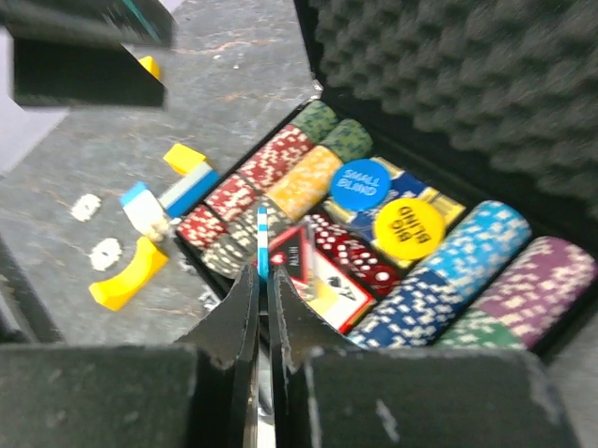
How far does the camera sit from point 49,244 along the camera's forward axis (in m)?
0.479

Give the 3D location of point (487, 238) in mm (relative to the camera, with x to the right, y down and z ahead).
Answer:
(125, 10, 279)

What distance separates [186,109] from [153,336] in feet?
0.990

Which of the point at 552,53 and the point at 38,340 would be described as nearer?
the point at 552,53

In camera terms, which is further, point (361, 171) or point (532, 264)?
point (361, 171)

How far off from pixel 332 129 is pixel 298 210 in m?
0.092

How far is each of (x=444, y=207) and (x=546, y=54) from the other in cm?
12.4

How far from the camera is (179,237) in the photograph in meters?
0.378

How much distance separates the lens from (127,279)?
0.400 m

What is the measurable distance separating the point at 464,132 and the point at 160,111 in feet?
1.305

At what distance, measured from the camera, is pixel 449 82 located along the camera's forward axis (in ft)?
0.951

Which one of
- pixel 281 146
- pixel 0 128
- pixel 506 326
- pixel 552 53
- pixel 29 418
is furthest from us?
pixel 0 128

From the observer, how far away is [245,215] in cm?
34.9

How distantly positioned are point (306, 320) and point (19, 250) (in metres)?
0.539

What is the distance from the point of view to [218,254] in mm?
338

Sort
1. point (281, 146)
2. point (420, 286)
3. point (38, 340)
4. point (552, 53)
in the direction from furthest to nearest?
point (38, 340)
point (281, 146)
point (420, 286)
point (552, 53)

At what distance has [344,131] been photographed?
36.3 centimetres

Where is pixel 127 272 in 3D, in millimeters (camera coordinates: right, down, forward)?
(-177, 51, 406)

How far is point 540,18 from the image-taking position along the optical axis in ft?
0.704

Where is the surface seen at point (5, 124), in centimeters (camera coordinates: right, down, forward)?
(-48.1, -16.3, 62.6)

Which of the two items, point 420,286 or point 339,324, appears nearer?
point 420,286

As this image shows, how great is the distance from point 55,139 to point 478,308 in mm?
614

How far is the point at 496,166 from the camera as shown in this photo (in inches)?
12.03
